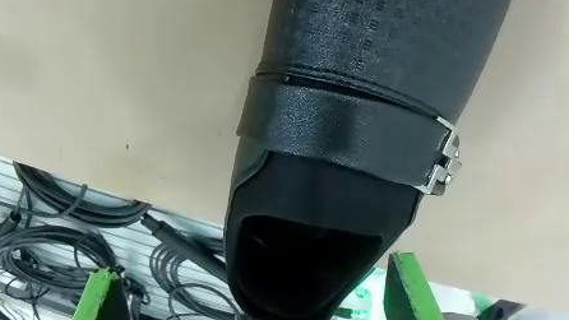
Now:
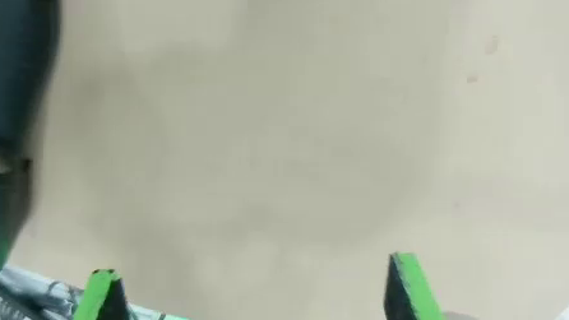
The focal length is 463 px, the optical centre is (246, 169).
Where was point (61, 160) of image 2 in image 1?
hidden
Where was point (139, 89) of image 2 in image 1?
[563, 72]
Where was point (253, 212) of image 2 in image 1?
out of view
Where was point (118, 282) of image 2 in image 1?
on the gripper
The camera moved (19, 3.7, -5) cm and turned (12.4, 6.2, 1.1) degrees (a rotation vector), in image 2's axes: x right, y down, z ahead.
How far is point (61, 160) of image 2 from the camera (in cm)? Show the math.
Match in image 1: hidden, so can't triangulate
Estimated depth ≈ 28.4 cm
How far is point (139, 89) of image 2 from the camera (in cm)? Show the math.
Match in image 1: (563, 72)
Lens distortion: too large to triangulate
Estimated depth ≈ 25.3 cm
